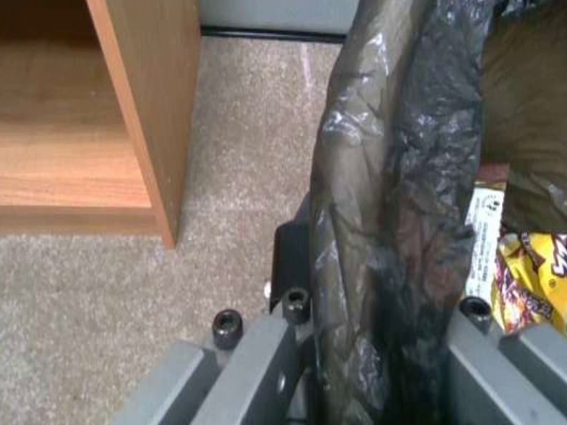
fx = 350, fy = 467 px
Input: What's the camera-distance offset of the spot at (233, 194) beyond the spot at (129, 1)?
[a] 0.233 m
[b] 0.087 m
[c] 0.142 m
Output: a
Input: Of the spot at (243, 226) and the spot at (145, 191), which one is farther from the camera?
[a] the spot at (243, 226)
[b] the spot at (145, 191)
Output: a
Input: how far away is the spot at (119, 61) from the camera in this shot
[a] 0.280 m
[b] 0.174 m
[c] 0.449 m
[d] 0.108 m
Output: a
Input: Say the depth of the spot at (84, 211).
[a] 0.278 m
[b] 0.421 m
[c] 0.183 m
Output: b
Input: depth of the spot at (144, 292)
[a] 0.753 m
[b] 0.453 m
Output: b
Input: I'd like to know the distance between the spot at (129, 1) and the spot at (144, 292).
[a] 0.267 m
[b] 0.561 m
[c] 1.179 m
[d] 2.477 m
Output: a
